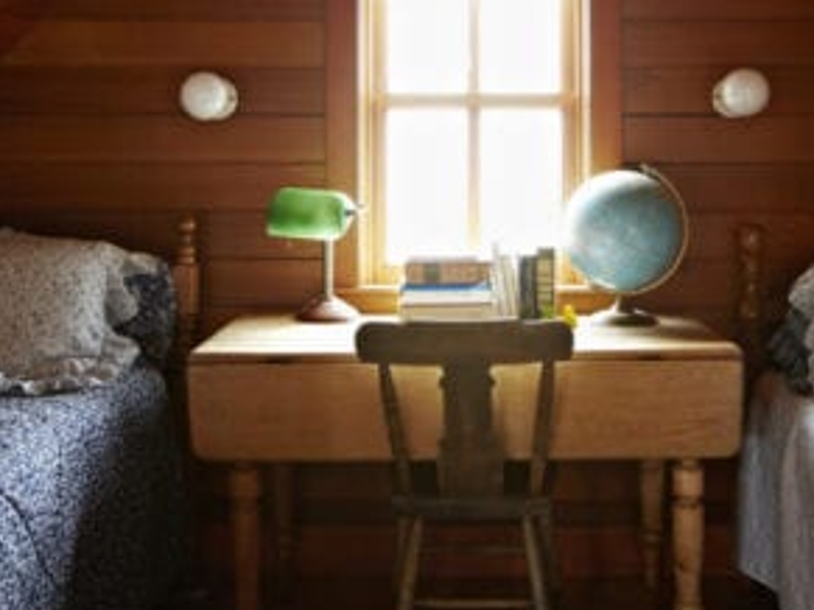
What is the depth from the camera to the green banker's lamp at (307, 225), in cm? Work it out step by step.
Opposite edges: (310, 187), (310, 322)
Physical span across the view ~ 32.5 cm
Span in pixels = 322 - 187 = 135 px
Focal length ~ 1000 px
Depth = focal length * physical span / span in pixels = 1000 * 32.5 / 135 = 240.7 cm
